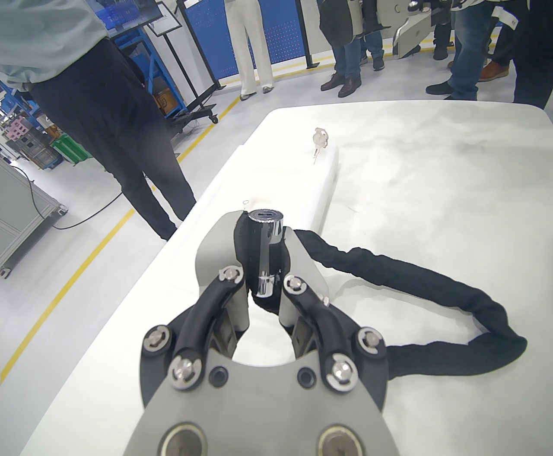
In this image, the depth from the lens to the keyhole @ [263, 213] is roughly 11.5 cm.
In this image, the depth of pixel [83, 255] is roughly 157.4 cm.
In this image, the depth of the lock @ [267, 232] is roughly 10.4 cm.
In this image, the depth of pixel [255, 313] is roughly 25.4 cm.
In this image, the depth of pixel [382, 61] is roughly 185.1 cm.
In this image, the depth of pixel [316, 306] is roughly 7.7 cm.
